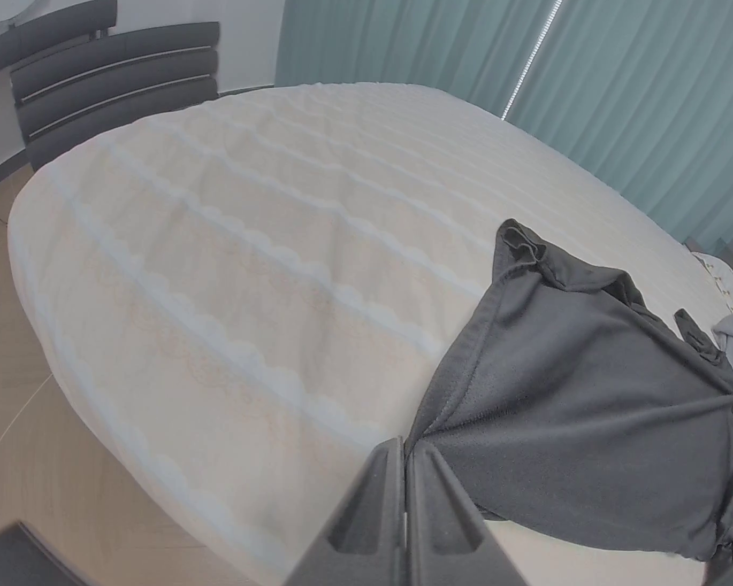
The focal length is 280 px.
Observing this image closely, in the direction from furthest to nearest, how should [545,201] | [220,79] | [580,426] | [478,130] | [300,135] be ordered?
[220,79] → [478,130] → [545,201] → [300,135] → [580,426]

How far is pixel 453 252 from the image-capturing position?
0.253m

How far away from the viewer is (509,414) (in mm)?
145

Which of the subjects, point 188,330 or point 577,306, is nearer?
point 188,330

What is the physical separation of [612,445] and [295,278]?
0.261 m

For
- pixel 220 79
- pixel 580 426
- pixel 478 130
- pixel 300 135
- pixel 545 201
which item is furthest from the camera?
pixel 220 79

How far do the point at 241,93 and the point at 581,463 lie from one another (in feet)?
2.151

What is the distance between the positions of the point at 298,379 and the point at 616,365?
26.9 centimetres

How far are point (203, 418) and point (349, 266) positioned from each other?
13.9 centimetres

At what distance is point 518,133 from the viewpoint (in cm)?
88.4

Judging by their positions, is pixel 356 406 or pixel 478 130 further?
pixel 478 130

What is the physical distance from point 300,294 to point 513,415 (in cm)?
15.7

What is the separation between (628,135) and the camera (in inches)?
35.40

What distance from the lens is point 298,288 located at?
0.187 metres

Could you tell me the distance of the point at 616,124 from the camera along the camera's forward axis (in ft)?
2.998

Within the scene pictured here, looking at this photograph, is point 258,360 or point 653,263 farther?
point 653,263

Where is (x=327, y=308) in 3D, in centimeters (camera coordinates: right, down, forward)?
(-2.6, 1.0, 18.3)

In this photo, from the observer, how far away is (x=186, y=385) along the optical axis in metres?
0.133

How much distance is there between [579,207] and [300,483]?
2.193 ft

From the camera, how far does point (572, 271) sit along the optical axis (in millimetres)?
255

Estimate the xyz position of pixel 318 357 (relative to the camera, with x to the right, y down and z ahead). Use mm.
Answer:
(-29, 38, 160)

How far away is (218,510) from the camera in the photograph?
102mm

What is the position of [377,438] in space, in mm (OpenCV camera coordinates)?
(4, 77, 137)
